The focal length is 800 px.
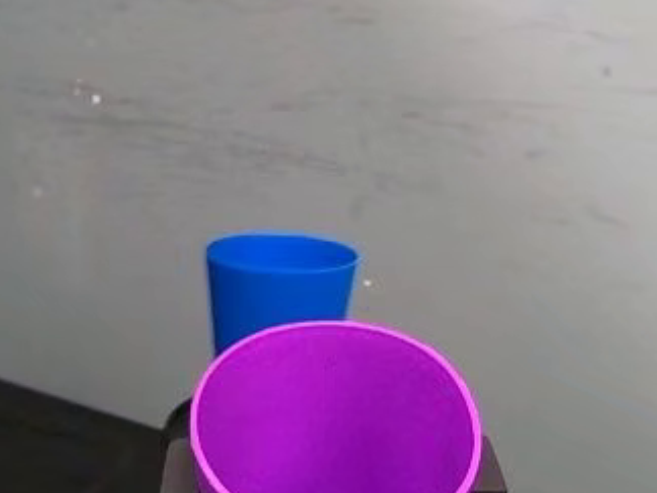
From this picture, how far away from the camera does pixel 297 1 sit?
725mm

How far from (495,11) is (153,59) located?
34.8 cm

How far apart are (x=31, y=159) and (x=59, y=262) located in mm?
125

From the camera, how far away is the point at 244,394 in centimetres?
16.4

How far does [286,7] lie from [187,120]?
158mm

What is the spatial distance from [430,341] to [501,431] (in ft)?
0.331

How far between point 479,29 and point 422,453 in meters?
0.558

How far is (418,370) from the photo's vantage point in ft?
0.530

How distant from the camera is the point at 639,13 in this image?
61.7cm

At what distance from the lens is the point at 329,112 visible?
2.414 feet

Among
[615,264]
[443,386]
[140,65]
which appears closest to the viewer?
[443,386]

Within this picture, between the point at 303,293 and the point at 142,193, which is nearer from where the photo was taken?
the point at 303,293

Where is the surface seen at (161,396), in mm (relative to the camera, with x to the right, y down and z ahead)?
(-189, 169, 896)

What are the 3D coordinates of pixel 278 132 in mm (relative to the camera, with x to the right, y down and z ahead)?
(-48, -109, 762)

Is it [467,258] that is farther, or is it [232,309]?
[467,258]

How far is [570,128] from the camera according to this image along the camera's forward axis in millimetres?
655

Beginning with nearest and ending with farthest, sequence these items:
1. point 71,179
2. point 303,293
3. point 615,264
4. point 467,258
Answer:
point 303,293
point 615,264
point 467,258
point 71,179

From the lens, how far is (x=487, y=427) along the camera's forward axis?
74.5cm

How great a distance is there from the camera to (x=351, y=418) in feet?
0.564

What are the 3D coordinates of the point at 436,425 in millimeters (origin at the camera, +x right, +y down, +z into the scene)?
(21, 35, 161)

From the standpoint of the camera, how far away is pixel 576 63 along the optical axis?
643 mm

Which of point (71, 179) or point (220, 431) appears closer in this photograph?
point (220, 431)

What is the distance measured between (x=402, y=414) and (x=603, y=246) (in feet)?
1.778
